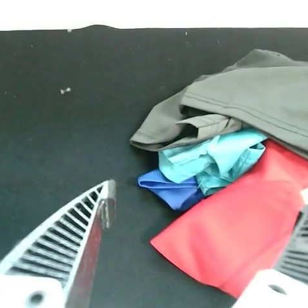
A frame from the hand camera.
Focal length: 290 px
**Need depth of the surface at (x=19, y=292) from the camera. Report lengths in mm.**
Looks like 70 mm.

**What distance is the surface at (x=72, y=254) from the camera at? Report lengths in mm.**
Its depth is about 89 mm.

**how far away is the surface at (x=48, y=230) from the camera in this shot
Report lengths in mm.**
96 mm or so.

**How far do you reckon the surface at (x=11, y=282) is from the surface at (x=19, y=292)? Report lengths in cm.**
Best guess: 0.4 cm.

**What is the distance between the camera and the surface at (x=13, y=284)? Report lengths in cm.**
I'd estimate 7.2 cm.

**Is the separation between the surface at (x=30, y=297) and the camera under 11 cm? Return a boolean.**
True

